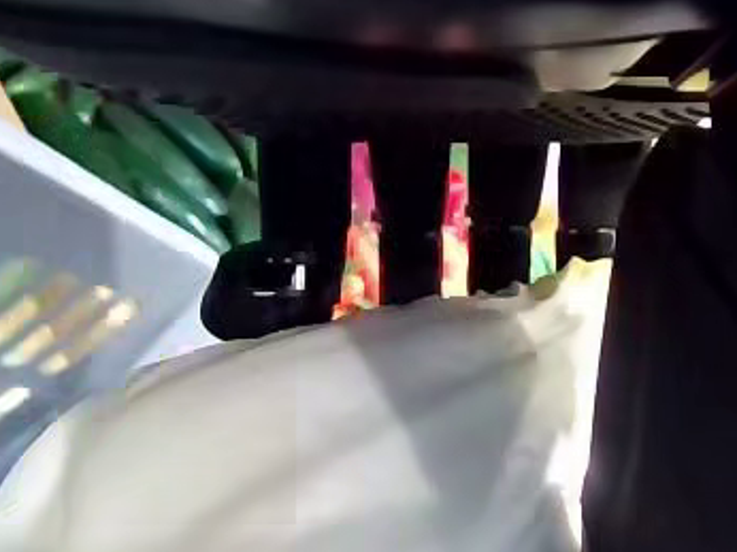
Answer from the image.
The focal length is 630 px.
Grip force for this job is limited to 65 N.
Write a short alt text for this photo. Pale object close to a dark gripper
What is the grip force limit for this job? The grip force limit is 65 N.
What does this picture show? A close-up from a gripper camera shows a large, smooth whitish object below dark gripper parts, with shiny green shapes and a pale grey panel to the left and bright colours showing through narrow gaps.
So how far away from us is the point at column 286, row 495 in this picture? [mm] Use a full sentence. Relative to the camera, the point at column 286, row 495 sits at a depth of 90 millimeters.
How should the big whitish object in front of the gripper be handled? Close the gripper on it slowly and gently, in case its surface bruises or dents.
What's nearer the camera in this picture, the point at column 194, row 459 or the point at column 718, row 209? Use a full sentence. Comparing the point at column 194, row 459 with the point at column 718, row 209, the nearer to the camera is the point at column 718, row 209.
